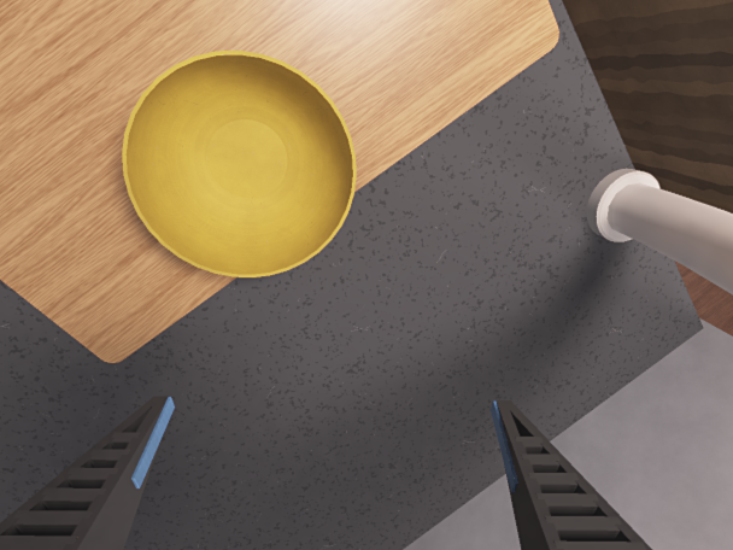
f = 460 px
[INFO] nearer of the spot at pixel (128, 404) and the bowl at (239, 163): the bowl at (239, 163)
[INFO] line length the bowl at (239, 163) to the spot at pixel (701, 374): 693 mm
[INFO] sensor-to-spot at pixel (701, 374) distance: 658 mm
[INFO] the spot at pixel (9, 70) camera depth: 392 mm
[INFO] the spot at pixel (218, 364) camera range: 549 mm
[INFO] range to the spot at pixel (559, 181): 549 mm
